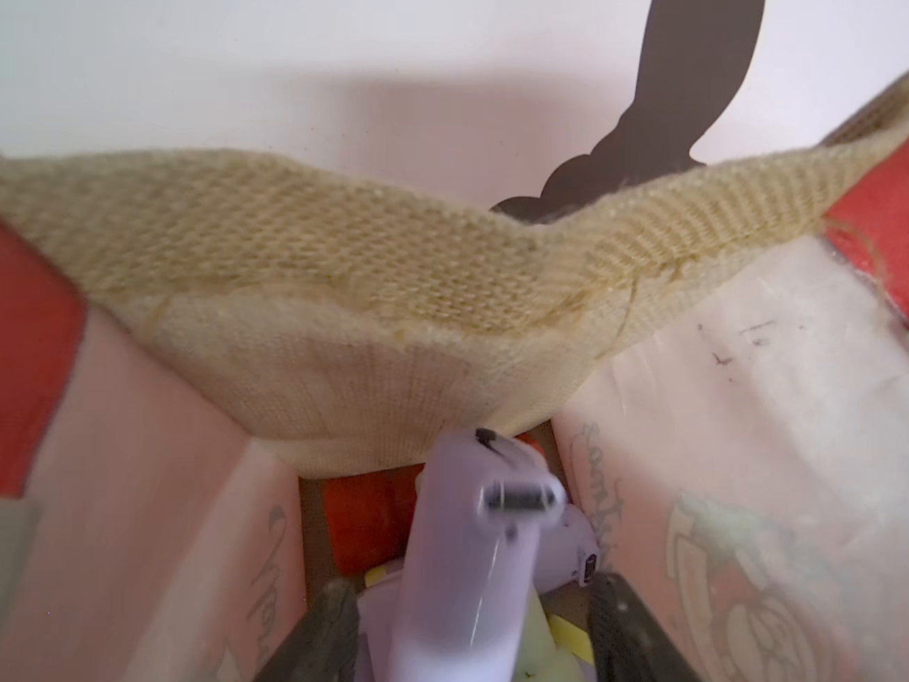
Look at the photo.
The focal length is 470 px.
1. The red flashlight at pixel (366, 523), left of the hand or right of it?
left
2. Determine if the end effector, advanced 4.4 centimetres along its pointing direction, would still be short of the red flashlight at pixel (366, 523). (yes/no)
Yes.
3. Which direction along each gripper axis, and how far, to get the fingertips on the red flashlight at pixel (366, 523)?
4.9 centimetres left, 8.8 centimetres down, 10.4 centimetres forward.
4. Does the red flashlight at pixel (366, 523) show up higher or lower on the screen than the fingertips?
Higher.
